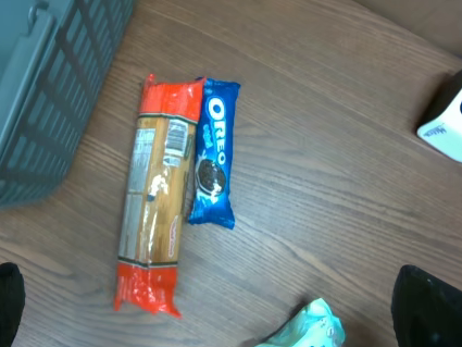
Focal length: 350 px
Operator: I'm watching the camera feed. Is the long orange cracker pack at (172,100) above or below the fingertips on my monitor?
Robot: The long orange cracker pack at (172,100) appears above the fingertips in the frame.
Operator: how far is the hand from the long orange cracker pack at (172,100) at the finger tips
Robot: Around 36.6 cm to the long orange cracker pack at (172,100).
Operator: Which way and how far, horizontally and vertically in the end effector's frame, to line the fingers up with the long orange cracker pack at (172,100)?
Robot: The in-plane displacement from the gripper axis to the long orange cracker pack at (172,100) amounts to 4.0 cm to the left and 5.7 cm down.
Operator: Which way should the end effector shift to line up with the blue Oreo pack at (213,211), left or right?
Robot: Easy: right.
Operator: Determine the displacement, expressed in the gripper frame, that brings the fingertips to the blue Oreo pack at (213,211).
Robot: The TCP reaches the blue Oreo pack at (213,211) after a tool-frame translation of 1.2 cm to the right, 18.0 cm down and 29.8 cm forward.
